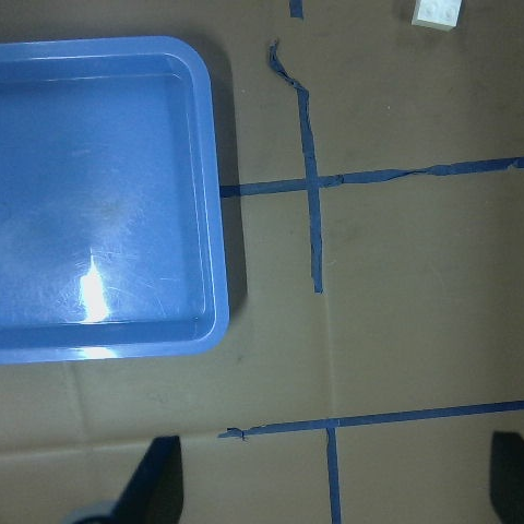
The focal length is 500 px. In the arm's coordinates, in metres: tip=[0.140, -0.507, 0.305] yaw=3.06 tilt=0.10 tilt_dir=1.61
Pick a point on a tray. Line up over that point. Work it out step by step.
Tray: pixel (83, 237)
Spot straight below the gripper: (305, 261)
Offset right in the picture ≈ -0.198 m
Offset up in the picture ≈ 0.026 m
Picture right, in the arm's axes = (cos(yaw), sin(yaw)) = (cos(3.06), sin(3.06)) = (-0.997, 0.082)
Picture up, in the arm's axes = (-sin(yaw), cos(yaw)) = (-0.082, -0.997)
Move = offset right × picture right + offset up × picture up = -0.198 × (-0.997, 0.082) + 0.026 × (-0.082, -0.997) = (0.195, -0.042) m
Goal = tip + move = (0.140, -0.507) + (0.195, -0.042) = (0.335, -0.549) m
Length of the move = √(0.195² + (-0.042)²) = 0.199 m
Lined up to begin with (within 0.02 m)? 0.199 ≥ 0.02, so no
